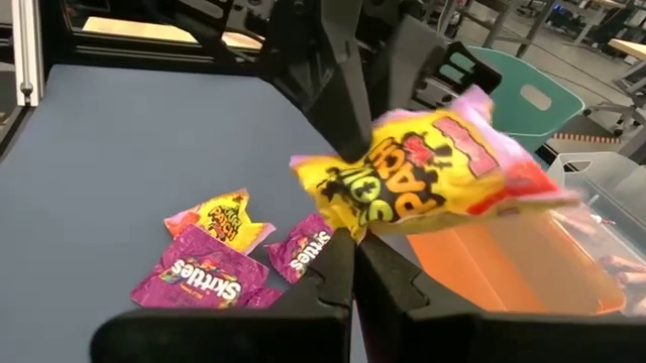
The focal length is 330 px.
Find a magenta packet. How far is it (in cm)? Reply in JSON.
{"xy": [205, 276], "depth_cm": 25.6}
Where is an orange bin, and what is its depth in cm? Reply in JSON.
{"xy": [510, 261], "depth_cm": 35.4}
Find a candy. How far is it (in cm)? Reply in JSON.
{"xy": [442, 174], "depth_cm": 10.1}
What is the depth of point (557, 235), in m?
0.312
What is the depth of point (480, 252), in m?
0.357
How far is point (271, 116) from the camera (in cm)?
45.8
